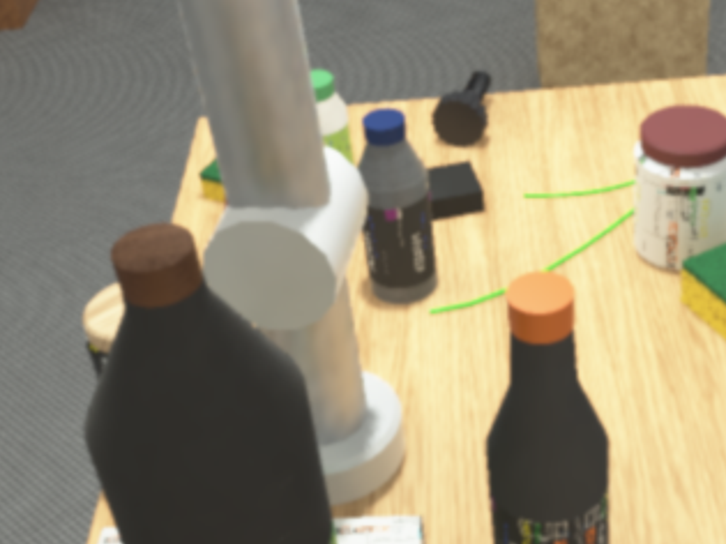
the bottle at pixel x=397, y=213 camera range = 869mm
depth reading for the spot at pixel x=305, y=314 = 680mm
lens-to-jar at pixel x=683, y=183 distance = 855mm
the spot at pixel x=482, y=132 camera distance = 1065mm
